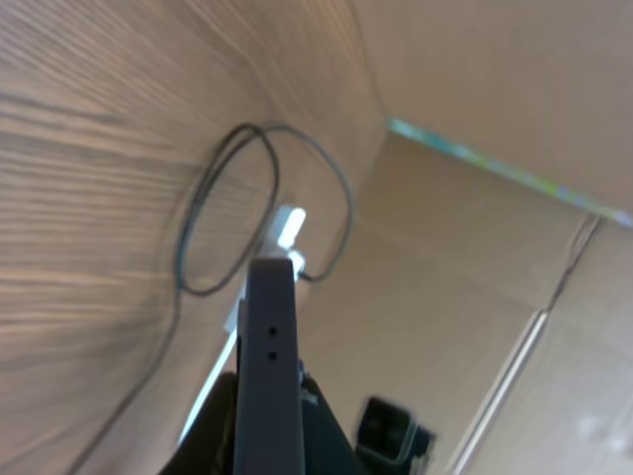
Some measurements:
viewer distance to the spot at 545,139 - 0.715m.
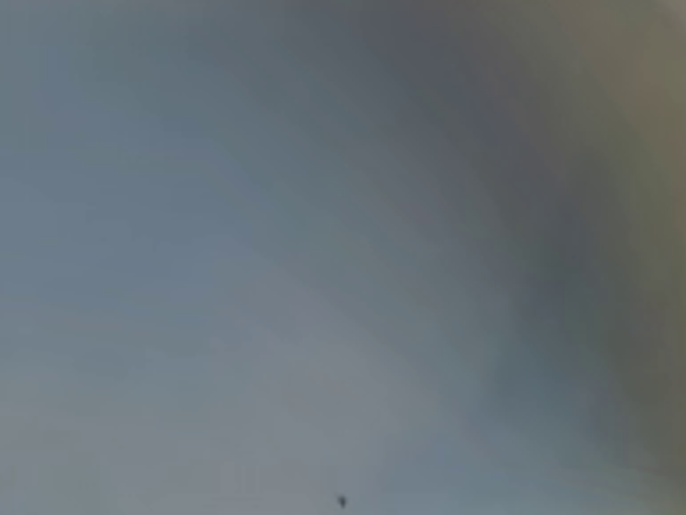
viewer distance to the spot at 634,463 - 0.077m.
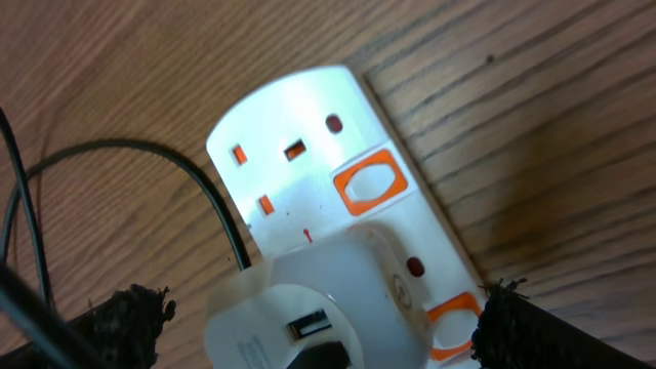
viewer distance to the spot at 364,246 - 0.089m.
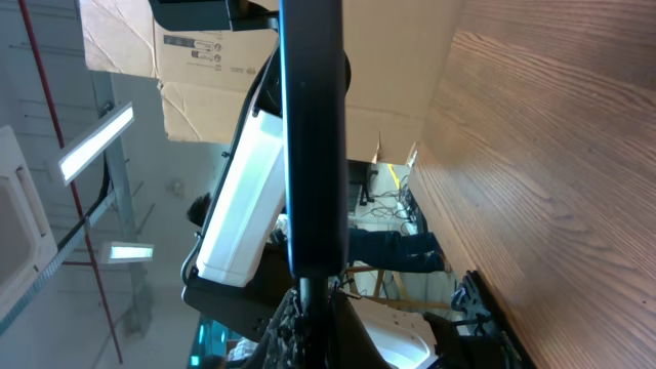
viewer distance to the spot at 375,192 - 3.996m.
